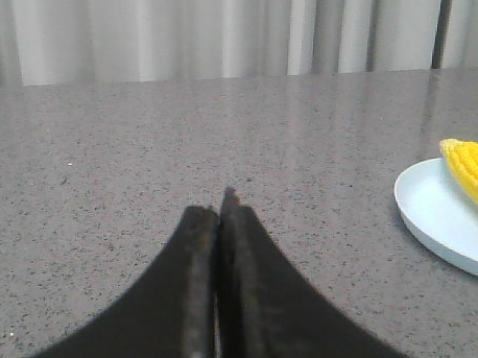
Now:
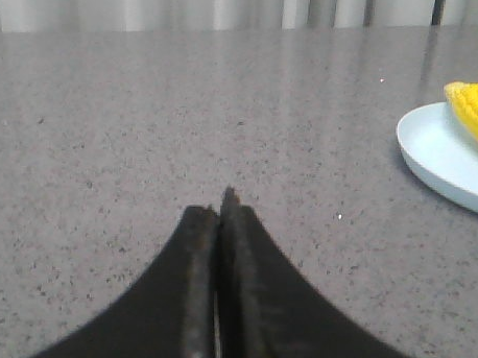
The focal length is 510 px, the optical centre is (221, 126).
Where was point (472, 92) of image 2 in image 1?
[464, 150]
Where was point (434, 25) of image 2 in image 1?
[434, 69]
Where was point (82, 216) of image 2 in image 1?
[105, 280]
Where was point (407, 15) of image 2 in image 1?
[407, 58]
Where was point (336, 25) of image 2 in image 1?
[339, 71]
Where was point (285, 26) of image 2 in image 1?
[291, 72]
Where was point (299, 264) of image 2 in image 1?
hidden
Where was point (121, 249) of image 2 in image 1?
hidden
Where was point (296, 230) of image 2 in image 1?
hidden
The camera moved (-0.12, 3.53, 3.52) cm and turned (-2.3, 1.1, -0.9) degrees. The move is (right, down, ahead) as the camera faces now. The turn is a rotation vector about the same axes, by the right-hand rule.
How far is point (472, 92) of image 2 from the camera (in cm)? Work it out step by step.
Same point in image 1: (464, 150)
Lens distortion: small
Without the rotation = (464, 150) rotated by (2.3, -1.1, 0.9) degrees = (452, 133)
Parallax in y = 133 - 92 = 41 px
Pixels from centre = 133 - 126 = 7 px
Depth = (focal length · move down - pixels from centre · move ahead) / parallax = (510 · 3.53 - 7 · 3.52) / 41 = (1800.3 - 24.64) / 41 = 1775.66 / 41 = 43.3 cm
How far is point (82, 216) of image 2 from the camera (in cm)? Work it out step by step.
Same point in image 1: (105, 280)
Lens distortion: small
Without the rotation = (105, 280) rotated by (2.3, -1.1, 0.9) degrees = (94, 257)
Parallax in y = 257 - 216 = 41 px
Pixels from centre = 257 - 126 = 131 px
Depth = (focal length · move down - pixels from centre · move ahead) / parallax = (510 · 3.53 - 131 · 3.52) / 41 = (1800.3 - 461.12) / 41 = 1339.18 / 41 = 32.7 cm
